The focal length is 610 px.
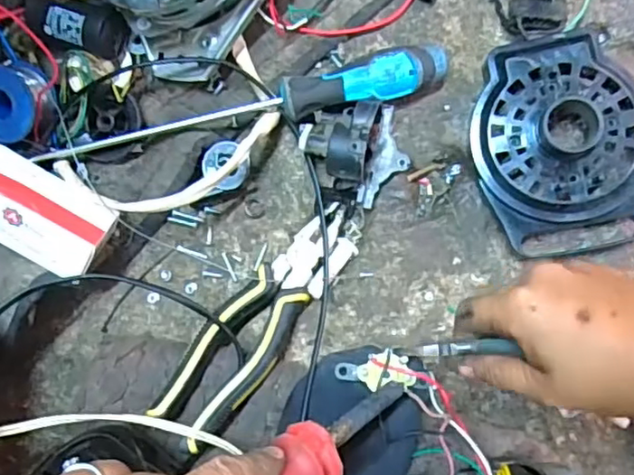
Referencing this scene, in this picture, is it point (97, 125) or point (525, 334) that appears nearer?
point (525, 334)

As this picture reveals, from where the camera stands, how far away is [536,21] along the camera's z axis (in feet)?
1.349

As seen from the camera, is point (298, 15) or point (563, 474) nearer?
point (563, 474)

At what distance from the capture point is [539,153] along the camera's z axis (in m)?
0.397

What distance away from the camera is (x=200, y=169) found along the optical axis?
1.415ft

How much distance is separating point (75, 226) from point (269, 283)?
0.135m

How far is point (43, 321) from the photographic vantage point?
45.8 centimetres

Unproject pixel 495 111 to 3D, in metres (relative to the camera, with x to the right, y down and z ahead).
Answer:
(0.117, -0.083, 0.404)

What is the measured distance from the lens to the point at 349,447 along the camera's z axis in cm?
36.5

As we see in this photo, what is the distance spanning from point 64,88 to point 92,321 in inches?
6.85

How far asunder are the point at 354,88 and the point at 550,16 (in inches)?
5.40

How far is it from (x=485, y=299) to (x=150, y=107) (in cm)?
26.8

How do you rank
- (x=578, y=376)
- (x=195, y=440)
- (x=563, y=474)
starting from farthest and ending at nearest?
(x=195, y=440) > (x=563, y=474) > (x=578, y=376)

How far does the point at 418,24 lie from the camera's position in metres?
0.435

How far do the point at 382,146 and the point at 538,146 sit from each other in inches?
4.01

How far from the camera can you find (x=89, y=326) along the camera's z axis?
457 mm

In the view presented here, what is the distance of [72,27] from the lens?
0.405 metres

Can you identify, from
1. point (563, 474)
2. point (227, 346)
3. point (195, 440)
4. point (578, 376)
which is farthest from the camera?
point (227, 346)

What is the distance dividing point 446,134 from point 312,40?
11.6 cm

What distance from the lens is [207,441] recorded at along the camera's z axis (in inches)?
15.40

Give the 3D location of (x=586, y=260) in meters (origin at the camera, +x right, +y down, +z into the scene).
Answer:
(0.184, 0.016, 0.425)

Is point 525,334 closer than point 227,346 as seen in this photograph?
Yes

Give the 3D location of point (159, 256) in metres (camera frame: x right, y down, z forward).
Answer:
(-0.119, 0.015, 0.456)
